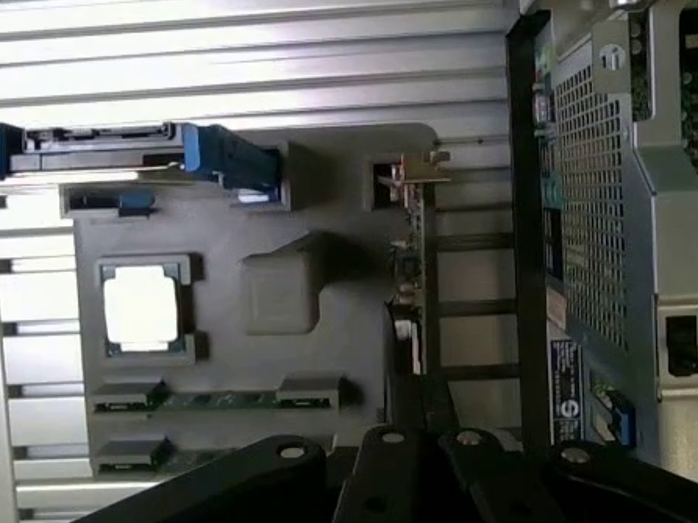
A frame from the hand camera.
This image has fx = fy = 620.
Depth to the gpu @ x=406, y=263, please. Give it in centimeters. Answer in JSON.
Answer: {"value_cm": 29.7}
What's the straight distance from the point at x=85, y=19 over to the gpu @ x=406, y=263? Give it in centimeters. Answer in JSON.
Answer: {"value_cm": 25.1}
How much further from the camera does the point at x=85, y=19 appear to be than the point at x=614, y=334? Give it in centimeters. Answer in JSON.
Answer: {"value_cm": 13.3}
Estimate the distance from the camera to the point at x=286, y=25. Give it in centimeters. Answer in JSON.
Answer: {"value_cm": 36.2}
